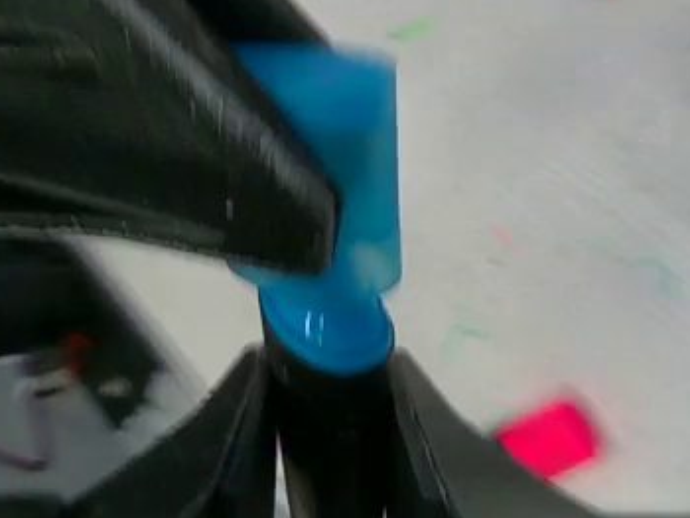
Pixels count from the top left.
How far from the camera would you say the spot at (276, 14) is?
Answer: 99 mm.
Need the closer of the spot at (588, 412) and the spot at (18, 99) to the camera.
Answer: The spot at (18, 99).
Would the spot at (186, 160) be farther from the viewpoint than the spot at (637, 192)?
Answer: No.
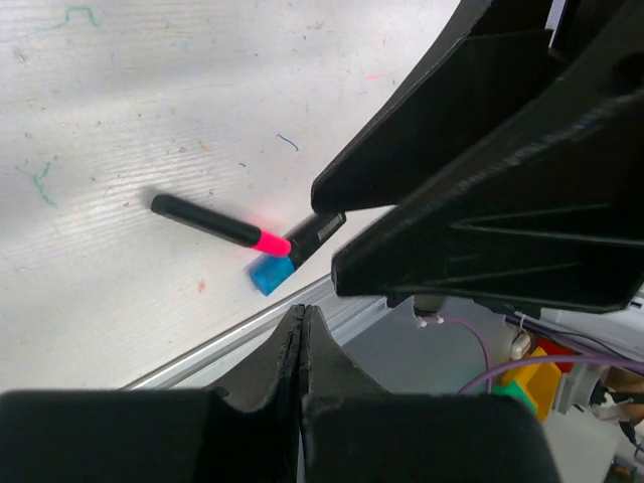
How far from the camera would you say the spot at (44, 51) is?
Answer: 197 mm.
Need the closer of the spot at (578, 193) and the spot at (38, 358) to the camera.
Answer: The spot at (578, 193).
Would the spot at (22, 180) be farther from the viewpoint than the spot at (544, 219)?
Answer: Yes.
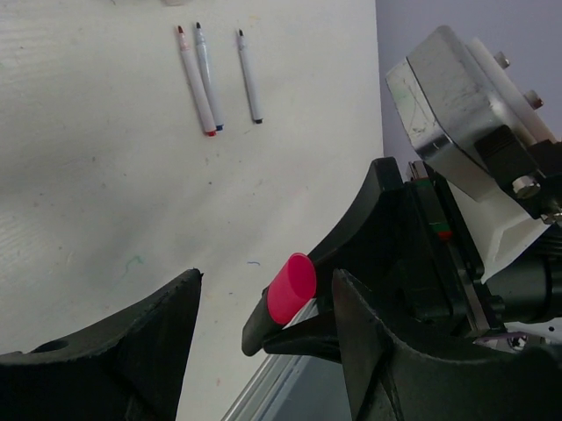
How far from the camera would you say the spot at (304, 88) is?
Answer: 428 mm.
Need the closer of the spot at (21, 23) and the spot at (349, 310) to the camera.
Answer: The spot at (349, 310).
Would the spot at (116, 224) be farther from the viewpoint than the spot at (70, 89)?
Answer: Yes.
